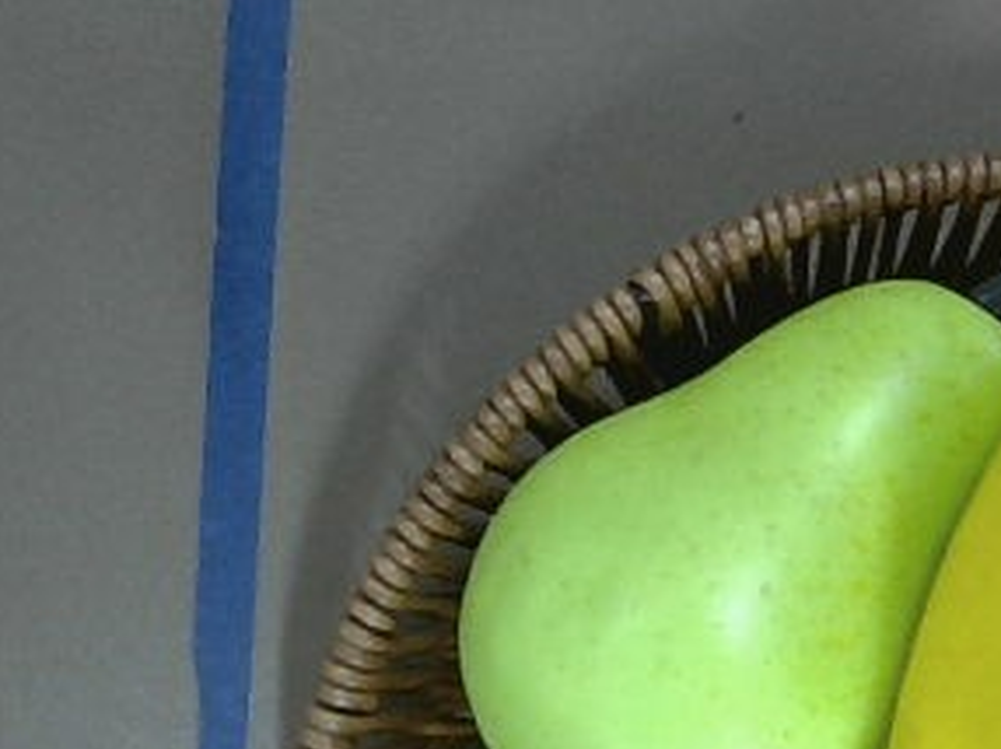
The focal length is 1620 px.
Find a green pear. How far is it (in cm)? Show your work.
Location: (694, 586)
Edge pixels: (516, 484), (911, 627)
Size in pixels = √((911 - 516)² + (627 - 484)²) = 420 px
Actual size ≈ 5.7 cm
Depth = focal length × actual size / size in pixels = 1620 × 5.7 / 420 = 22.0 cm
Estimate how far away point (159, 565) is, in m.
0.270
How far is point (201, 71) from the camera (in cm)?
26.2
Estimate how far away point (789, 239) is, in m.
0.238
